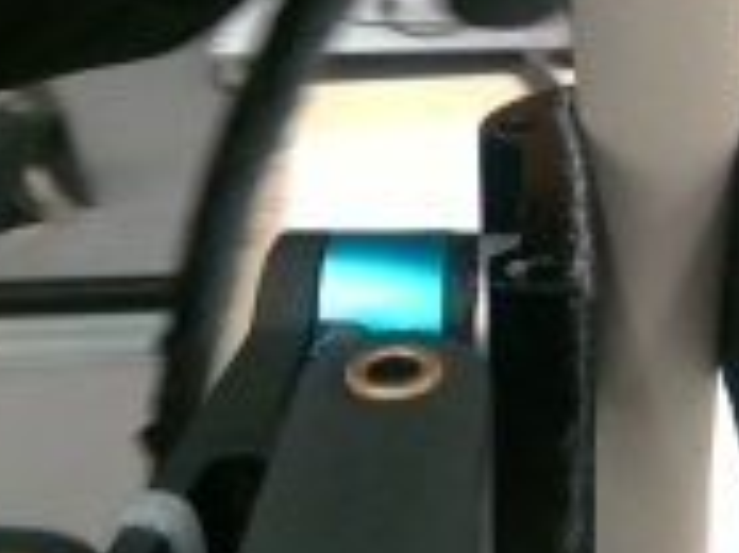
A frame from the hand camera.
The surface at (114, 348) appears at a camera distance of 5.5 ft.
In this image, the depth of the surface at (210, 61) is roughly 7.7 ft.
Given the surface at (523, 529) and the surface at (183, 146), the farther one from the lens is the surface at (183, 146).
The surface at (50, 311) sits 5.8 ft from the camera.
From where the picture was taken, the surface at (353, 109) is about 2.0 ft away.
